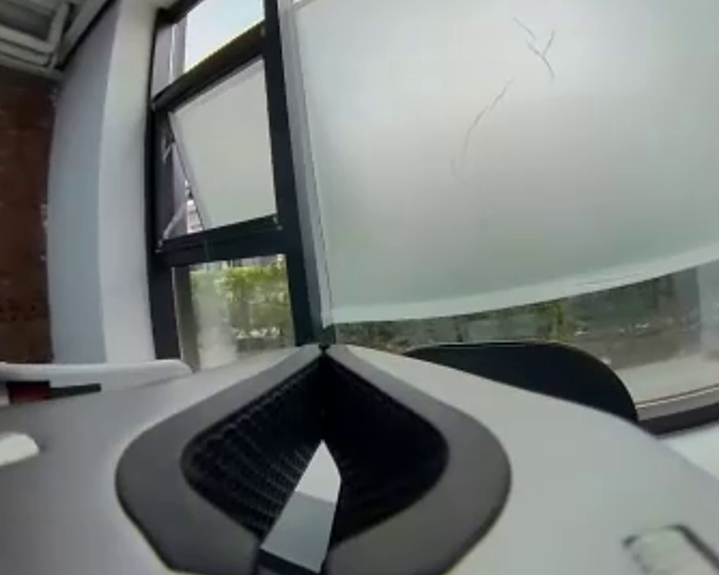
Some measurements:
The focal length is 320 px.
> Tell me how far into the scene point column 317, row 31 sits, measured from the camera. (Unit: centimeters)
91.9
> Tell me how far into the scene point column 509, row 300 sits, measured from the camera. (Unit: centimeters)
81.9
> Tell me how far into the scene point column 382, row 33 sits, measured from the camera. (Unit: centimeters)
82.1
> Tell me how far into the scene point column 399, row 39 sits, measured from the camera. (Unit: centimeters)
80.4
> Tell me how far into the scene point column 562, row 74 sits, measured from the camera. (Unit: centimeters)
64.0
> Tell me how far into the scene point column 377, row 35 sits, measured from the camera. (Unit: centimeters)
83.0
